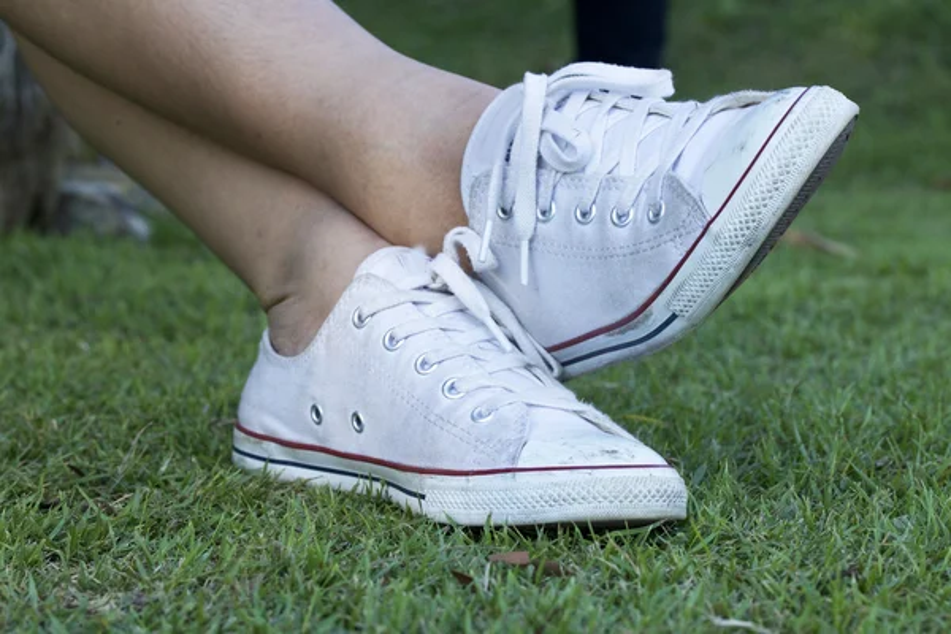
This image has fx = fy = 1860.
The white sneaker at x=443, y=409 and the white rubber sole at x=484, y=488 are 0.059 metres apart.
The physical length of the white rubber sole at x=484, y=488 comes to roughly 0.236 metres.
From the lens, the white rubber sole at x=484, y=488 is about 0.989 metres away.
